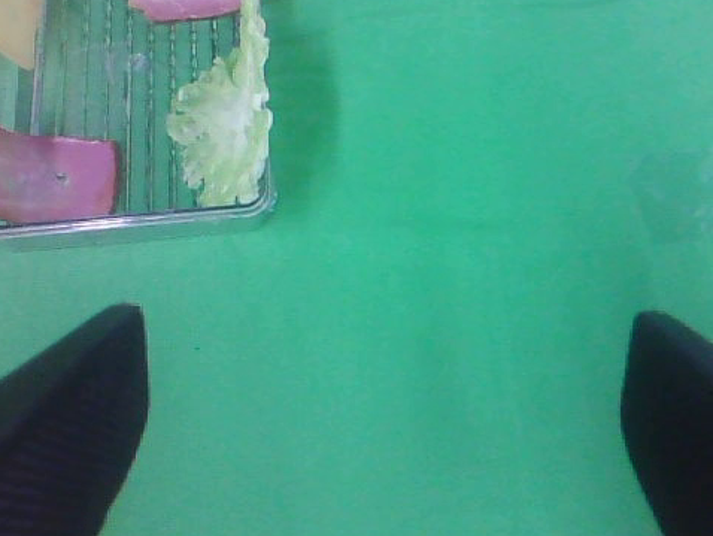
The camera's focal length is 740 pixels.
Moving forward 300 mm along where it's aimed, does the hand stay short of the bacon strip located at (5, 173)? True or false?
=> False.
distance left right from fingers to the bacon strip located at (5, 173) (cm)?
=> About 16.5 cm to the left, I think.
